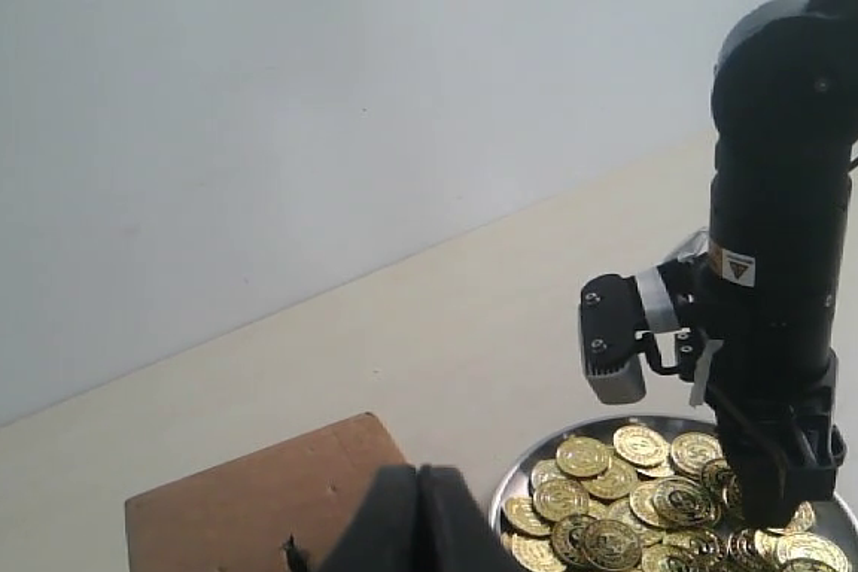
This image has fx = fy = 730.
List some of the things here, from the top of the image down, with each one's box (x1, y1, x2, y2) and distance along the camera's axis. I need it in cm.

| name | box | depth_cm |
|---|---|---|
| gold coin | [614, 425, 669, 468] | 48.6 |
| gold coin | [556, 436, 611, 478] | 48.3 |
| gold coin | [584, 457, 639, 500] | 46.7 |
| gold coin | [530, 459, 568, 492] | 48.0 |
| gold coin | [652, 478, 718, 527] | 44.7 |
| gold coin | [533, 480, 590, 521] | 45.8 |
| gold coin | [629, 481, 675, 529] | 45.1 |
| gold coin | [502, 498, 551, 538] | 45.2 |
| gold coin | [603, 498, 664, 547] | 44.9 |
| gold coin | [550, 514, 594, 569] | 43.2 |
| gold coin | [581, 520, 642, 572] | 42.6 |

